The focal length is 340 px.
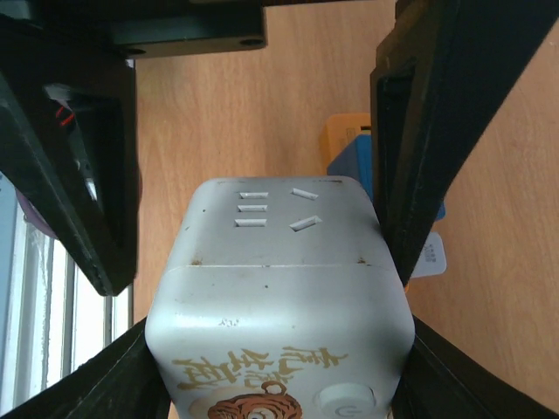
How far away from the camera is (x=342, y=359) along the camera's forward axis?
70 mm

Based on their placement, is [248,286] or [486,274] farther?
[486,274]

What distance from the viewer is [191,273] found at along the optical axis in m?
0.076

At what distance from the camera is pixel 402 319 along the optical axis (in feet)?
0.225

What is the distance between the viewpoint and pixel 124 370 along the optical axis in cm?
6.4

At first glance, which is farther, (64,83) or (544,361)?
(544,361)

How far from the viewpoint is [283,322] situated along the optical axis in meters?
0.068

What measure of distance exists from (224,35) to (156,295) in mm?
77

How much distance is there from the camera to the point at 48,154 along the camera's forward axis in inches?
3.07

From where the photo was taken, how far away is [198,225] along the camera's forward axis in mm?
90

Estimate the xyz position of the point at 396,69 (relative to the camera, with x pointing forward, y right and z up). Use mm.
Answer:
(92, 32, 37)

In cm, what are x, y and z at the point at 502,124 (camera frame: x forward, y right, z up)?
(35.3, 23.4, 8.6)

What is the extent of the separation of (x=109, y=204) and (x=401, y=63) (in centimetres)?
9.5

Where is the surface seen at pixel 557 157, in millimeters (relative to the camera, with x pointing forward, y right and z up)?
(352, 291, 51)

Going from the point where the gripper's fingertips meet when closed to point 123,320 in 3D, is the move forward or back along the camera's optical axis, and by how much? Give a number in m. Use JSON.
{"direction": "forward", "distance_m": 0.175}

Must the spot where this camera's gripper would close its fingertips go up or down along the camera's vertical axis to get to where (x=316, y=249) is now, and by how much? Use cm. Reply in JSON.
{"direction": "up", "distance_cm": 2.4}

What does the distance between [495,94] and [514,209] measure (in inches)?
12.88

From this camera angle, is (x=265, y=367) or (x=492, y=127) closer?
(x=265, y=367)

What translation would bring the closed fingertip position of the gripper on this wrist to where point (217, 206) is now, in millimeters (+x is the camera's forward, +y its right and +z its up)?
(1, -17, 34)

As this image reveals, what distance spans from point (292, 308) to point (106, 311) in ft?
0.829

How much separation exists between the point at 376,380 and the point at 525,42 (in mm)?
73

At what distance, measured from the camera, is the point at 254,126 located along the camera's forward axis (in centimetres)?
32.1

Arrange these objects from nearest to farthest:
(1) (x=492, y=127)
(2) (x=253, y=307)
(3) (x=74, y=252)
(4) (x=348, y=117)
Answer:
(2) (x=253, y=307), (3) (x=74, y=252), (4) (x=348, y=117), (1) (x=492, y=127)

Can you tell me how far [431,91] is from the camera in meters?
0.067

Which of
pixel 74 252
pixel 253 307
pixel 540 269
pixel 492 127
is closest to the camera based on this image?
pixel 253 307

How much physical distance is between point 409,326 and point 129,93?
114 mm

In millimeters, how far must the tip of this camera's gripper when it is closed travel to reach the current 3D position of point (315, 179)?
45
